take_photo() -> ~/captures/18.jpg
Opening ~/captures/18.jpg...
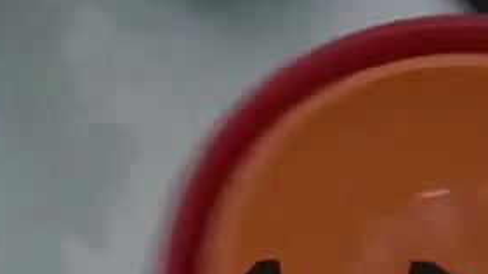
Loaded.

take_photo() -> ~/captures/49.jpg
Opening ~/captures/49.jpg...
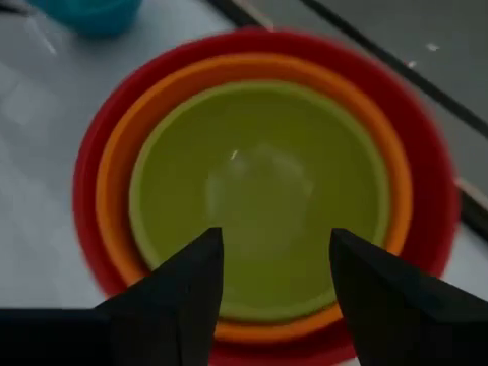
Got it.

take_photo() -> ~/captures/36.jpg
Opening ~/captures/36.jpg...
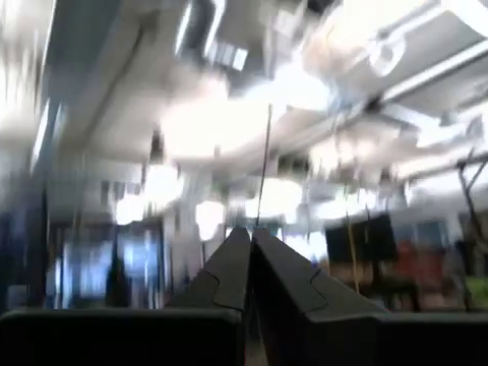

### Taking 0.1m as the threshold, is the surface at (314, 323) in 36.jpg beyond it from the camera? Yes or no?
no

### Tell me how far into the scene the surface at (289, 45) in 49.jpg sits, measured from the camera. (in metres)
0.285m

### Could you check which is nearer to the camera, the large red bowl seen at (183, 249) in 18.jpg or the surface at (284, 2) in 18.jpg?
the large red bowl seen at (183, 249) in 18.jpg

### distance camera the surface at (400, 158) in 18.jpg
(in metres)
0.281m

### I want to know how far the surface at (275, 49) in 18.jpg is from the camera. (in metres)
0.417m

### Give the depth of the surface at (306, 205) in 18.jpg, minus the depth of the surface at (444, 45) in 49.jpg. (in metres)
-1.223m

